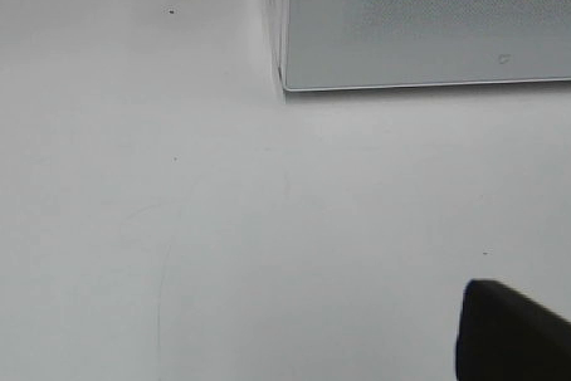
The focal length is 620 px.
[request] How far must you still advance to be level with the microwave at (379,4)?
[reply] 390 millimetres
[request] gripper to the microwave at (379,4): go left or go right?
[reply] right
